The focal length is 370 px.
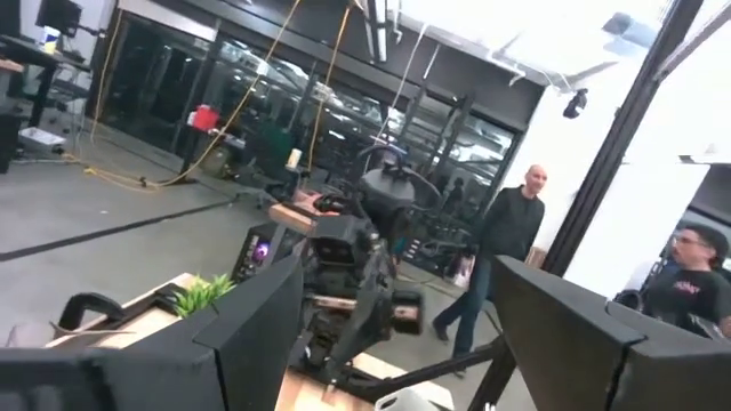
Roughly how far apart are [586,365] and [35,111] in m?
4.87

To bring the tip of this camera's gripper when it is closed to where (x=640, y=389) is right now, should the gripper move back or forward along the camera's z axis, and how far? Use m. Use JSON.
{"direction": "back", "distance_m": 0.053}

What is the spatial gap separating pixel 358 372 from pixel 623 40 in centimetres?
329.4

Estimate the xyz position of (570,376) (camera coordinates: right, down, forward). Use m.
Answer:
(0.040, 0.033, 0.073)

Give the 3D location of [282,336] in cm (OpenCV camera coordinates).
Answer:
(-2.0, 3.0, 8.7)

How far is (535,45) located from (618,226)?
2.02 m

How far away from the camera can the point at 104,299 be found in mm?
677

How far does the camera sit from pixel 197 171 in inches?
192.43

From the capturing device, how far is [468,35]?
163.85 inches

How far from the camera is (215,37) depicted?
463.8 centimetres

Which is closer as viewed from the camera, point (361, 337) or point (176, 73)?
point (361, 337)

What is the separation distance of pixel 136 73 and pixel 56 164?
1.88m

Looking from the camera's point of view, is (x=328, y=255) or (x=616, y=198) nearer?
(x=328, y=255)

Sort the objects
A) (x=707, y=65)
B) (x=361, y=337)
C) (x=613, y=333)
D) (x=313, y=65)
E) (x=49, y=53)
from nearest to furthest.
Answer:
(x=613, y=333) < (x=361, y=337) < (x=707, y=65) < (x=49, y=53) < (x=313, y=65)

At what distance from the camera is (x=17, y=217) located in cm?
242.2

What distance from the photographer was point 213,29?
182.65 inches

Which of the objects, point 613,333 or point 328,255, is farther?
point 328,255

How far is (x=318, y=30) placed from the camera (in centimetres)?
452.4

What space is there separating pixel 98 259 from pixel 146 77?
11.149 feet

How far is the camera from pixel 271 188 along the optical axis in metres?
4.92

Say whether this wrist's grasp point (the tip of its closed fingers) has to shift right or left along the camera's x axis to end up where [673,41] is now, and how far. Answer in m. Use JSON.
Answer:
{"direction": "right", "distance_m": 0.527}

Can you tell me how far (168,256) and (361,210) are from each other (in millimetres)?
2804

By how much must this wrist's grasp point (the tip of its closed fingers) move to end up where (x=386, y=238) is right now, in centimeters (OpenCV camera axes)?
(1.2, 1.4, 31.7)

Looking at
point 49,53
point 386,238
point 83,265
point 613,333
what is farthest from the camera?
point 49,53

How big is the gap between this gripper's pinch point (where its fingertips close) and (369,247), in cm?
27.2

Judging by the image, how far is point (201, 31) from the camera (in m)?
4.66

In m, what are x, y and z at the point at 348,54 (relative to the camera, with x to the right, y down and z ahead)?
(-0.233, -1.918, 4.571)
